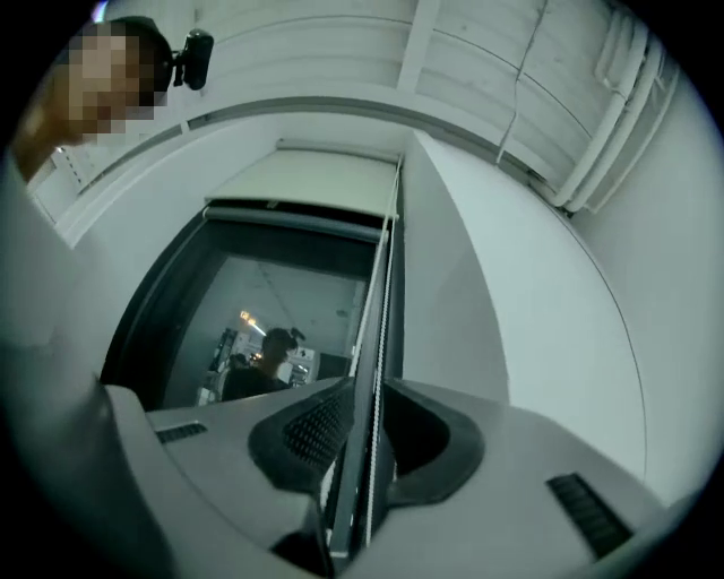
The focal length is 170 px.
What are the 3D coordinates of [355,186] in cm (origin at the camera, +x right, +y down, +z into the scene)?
(-3.1, -41.2, 61.9)

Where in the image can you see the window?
(273, 305)

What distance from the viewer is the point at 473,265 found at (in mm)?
176

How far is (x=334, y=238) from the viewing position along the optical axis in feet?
1.637

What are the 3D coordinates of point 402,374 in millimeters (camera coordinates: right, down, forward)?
(73, 162, 300)

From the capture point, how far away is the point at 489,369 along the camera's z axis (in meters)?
0.124

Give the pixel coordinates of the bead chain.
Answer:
(385,305)

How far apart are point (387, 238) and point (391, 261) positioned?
0.305 ft

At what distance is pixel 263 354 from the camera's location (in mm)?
288

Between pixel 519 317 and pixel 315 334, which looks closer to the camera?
pixel 519 317

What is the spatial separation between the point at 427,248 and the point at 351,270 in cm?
20.0

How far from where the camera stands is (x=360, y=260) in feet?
1.525

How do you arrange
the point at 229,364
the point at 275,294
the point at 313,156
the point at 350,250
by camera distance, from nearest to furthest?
the point at 229,364 → the point at 275,294 → the point at 350,250 → the point at 313,156

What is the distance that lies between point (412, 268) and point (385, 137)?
0.901 meters

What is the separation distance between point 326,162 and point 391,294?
0.761m

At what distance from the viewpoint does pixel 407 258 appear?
0.433m

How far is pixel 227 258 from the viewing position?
0.396 metres

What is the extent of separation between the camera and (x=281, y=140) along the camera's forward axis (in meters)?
0.780

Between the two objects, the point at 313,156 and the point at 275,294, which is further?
the point at 313,156

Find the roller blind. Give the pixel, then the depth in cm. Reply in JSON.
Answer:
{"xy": [317, 182], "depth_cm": 59.5}
